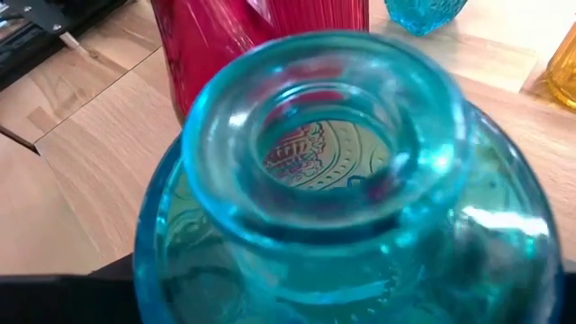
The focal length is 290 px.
true distance point column 85, row 74 to point column 151, row 60 (cm): 15.6
true distance point column 103, row 148 to point column 31, row 244 (cm): 10.7
true distance point column 319, row 94 to point column 502, row 28 (cm): 21.8
point column 85, row 74 range from camera (cm): 32.6
point column 502, row 28 camera range (cm): 22.8
depth of point column 31, row 244 (cm): 21.9
estimated depth of point column 111, row 107 (cm): 21.1
